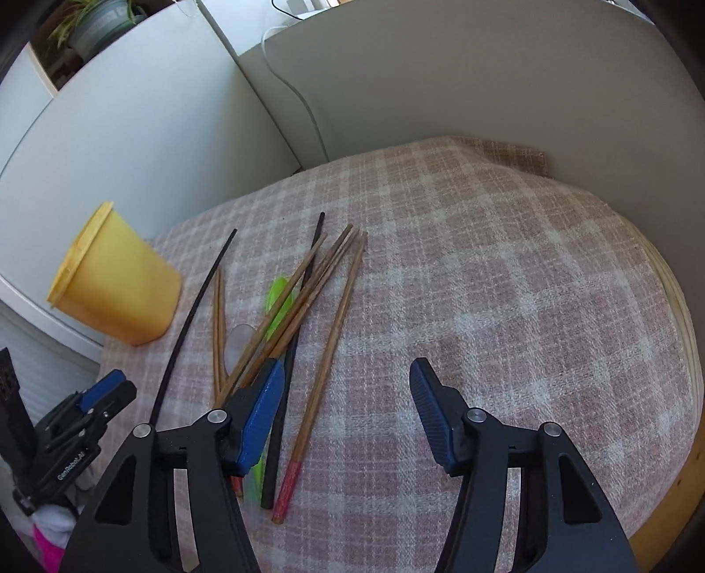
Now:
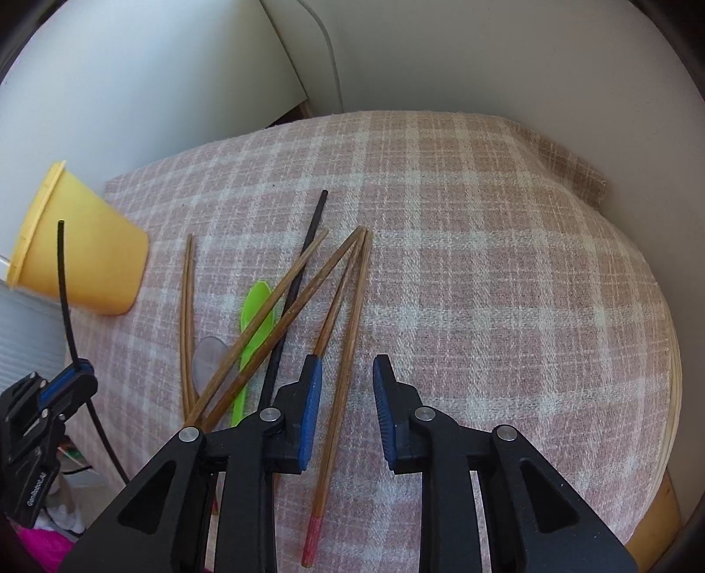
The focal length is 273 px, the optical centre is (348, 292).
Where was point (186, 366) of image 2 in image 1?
[218, 358]
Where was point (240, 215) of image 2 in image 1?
[259, 243]
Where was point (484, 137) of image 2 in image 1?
[434, 152]
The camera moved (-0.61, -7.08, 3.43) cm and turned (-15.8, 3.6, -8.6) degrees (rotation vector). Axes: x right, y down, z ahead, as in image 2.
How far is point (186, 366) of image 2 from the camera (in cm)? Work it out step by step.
Same point in image 1: (218, 358)
Lens distortion: too large to triangulate
Estimated depth ~ 16.3 cm
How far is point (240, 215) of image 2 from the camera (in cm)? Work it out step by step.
Same point in image 1: (259, 243)
Lens distortion: too large to triangulate
Estimated depth ~ 19.5 cm
